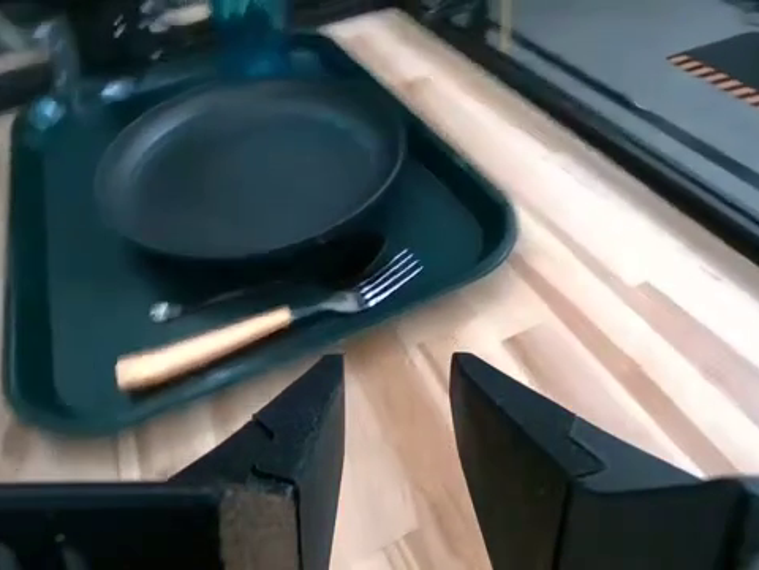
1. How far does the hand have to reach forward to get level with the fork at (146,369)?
17.8 cm
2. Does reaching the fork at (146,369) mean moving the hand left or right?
left
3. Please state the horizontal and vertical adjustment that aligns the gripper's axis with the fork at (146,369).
13.8 cm left; 10.0 cm down
